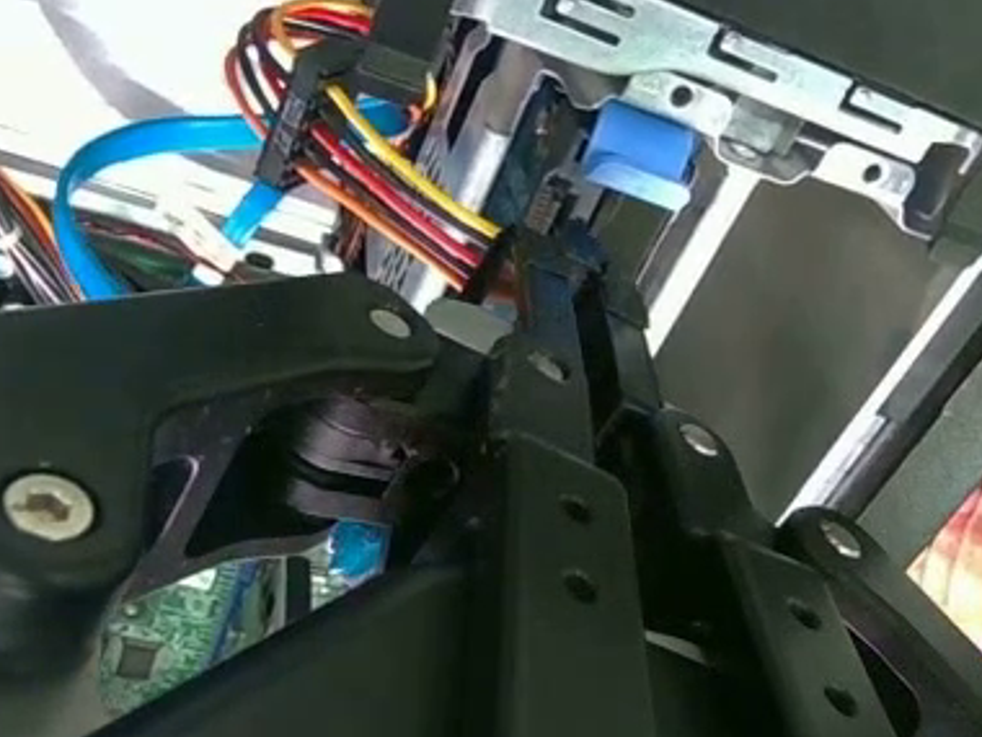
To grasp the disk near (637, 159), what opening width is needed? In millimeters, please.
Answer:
17 mm
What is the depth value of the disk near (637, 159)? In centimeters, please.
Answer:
Roughly 15.8 cm from the viewpoint.
